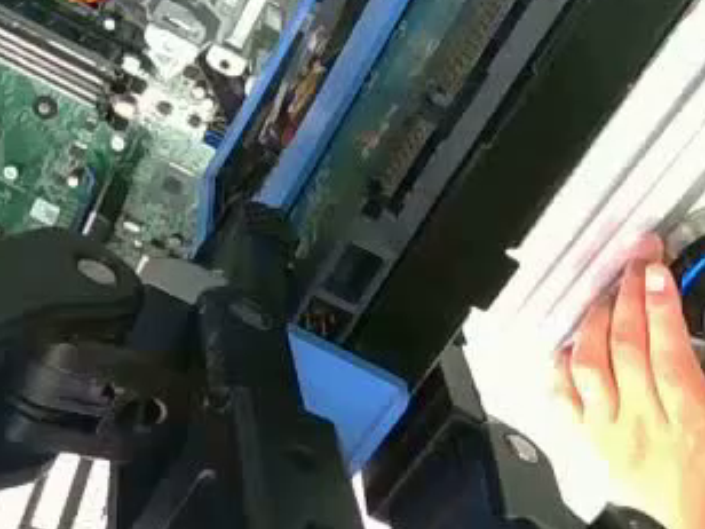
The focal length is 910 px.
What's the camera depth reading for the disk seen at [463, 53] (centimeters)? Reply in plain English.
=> Around 11.8 centimeters.
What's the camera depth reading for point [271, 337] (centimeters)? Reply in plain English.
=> Around 11.4 centimeters.
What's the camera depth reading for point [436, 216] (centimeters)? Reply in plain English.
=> Around 12.1 centimeters.
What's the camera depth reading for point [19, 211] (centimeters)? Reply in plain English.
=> Around 45.9 centimeters.
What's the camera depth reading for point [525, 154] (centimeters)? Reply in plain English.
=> Around 11.7 centimeters.
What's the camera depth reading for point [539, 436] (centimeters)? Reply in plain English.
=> Around 55.9 centimeters.
